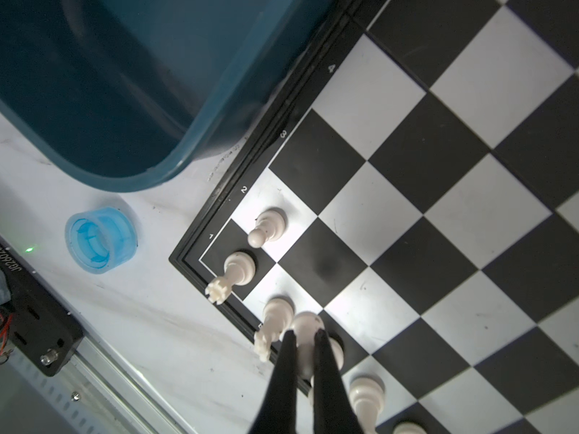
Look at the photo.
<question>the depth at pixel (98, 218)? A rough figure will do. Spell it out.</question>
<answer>one hundred seventy-four millimetres</answer>
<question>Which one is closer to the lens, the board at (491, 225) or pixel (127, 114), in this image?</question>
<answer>the board at (491, 225)</answer>
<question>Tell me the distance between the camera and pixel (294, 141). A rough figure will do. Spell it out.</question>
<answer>one hundred nineteen millimetres</answer>
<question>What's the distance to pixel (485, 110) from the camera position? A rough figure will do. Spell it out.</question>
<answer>ninety-four millimetres</answer>
